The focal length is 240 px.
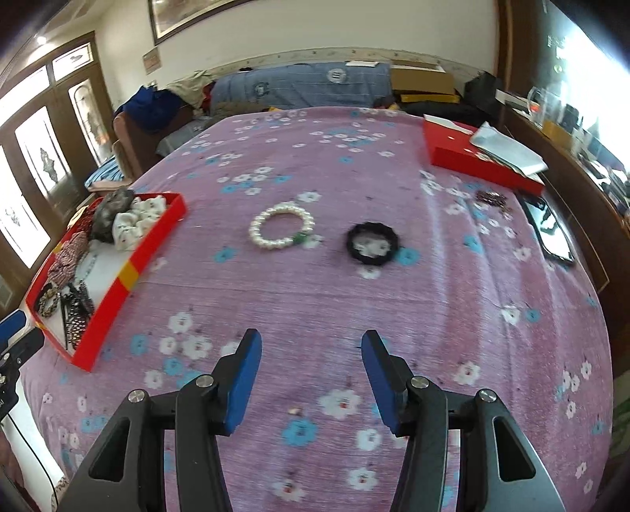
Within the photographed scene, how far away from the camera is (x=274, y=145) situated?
0.418m

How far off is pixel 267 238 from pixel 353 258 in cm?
9.4

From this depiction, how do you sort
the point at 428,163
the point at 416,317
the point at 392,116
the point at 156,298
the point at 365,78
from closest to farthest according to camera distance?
1. the point at 416,317
2. the point at 156,298
3. the point at 428,163
4. the point at 392,116
5. the point at 365,78

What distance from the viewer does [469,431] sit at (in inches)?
2.16

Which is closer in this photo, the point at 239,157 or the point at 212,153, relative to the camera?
the point at 239,157

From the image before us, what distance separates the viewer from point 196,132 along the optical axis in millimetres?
1439

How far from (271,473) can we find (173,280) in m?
0.205

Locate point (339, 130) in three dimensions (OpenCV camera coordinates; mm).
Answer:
(61, -302, 450)

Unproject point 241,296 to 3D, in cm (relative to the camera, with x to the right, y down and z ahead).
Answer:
(-6.3, 2.2, 21.0)

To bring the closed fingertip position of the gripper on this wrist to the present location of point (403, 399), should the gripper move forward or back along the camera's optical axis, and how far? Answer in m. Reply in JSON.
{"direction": "back", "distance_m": 0.062}

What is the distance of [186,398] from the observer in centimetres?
6.2

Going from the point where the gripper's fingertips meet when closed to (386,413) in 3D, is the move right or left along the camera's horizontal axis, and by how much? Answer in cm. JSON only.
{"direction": "right", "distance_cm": 2.5}

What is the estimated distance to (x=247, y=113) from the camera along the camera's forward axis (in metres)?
1.404

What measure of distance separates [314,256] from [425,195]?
177 millimetres

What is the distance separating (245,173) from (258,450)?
366mm

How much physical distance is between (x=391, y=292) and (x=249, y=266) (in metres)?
0.135

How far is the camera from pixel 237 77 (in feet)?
4.506

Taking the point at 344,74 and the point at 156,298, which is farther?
the point at 344,74

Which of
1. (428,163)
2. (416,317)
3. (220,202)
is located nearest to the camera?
(416,317)

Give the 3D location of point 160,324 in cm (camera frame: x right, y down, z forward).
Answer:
(-14.5, 5.1, 19.6)

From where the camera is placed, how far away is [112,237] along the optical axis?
263mm

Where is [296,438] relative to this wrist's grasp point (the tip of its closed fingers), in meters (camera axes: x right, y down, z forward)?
(-0.011, 0.074, 0.004)

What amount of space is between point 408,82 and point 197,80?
165.1cm

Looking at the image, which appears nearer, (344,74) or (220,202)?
(220,202)

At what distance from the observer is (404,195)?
28.4cm

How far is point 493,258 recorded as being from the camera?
212 millimetres

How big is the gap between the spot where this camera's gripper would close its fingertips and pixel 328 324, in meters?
0.059
